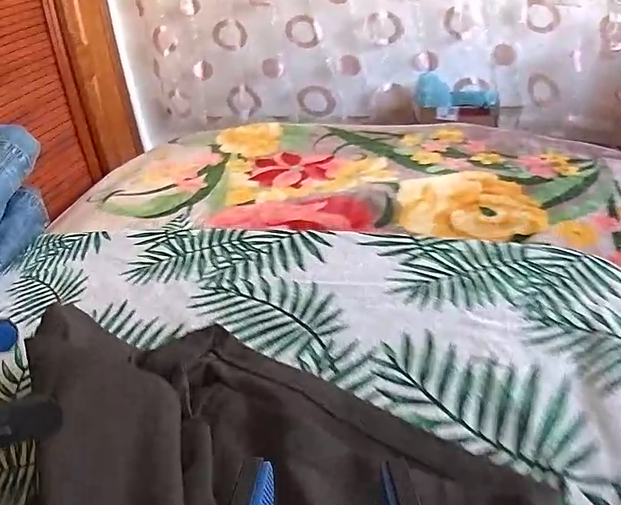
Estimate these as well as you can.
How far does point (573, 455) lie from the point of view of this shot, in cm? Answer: About 20.1 centimetres.
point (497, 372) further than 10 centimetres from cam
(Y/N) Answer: Y
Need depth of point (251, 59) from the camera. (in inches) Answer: Somewhere near 81.7 inches.
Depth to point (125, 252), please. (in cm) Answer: Around 42.3 centimetres.
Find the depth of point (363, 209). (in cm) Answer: I'd say 99.7 centimetres.
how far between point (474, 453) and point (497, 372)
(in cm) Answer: I'd say 5.6 centimetres.
